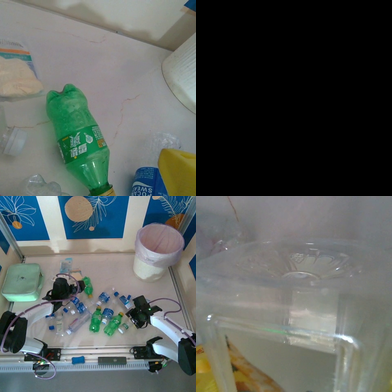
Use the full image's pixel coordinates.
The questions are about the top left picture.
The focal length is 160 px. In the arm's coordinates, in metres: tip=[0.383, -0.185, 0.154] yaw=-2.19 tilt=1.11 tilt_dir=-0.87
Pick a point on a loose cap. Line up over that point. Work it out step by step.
Loose cap: pixel (13, 141)
Spot straight below the gripper: (39, 177)
Error right in the picture: about -0.030 m
Error up in the picture: about 0.035 m
Picture right, in the arm's axes = (cos(yaw), sin(yaw)) = (cos(-2.19), sin(-2.19)) = (-0.580, -0.814)
Picture up, in the arm's axes = (-sin(yaw), cos(yaw)) = (0.814, -0.580)
Move = error right * picture right + error up * picture up = -0.030 * (-0.580, -0.814) + 0.035 * (0.814, -0.580) = (0.046, 0.004) m
Goal = tip + move = (0.383, -0.185) + (0.046, 0.004) = (0.429, -0.181) m
Distance to move = sqrt(0.046^2 + 0.004^2) = 0.046 m
Lined up before the move (within 0.02 m)? 0.046 >= 0.02, so no
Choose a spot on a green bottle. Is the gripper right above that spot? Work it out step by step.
Green bottle: pixel (79, 139)
Spot straight below the gripper: (39, 177)
Error right in the picture: about 0.040 m
Error up in the picture: about 0.043 m
Picture right, in the arm's axes = (cos(yaw), sin(yaw)) = (cos(-2.19), sin(-2.19)) = (-0.580, -0.814)
Picture up, in the arm's axes = (-sin(yaw), cos(yaw)) = (0.814, -0.580)
Move = error right * picture right + error up * picture up = 0.040 * (-0.580, -0.814) + 0.043 * (0.814, -0.580) = (0.012, -0.057) m
Goal = tip + move = (0.383, -0.185) + (0.012, -0.057) = (0.395, -0.242) m
Distance to move = sqrt(0.012^2 + (-0.057)^2) = 0.058 m
Lined up (within 0.02 m)? 0.058 >= 0.02, so no
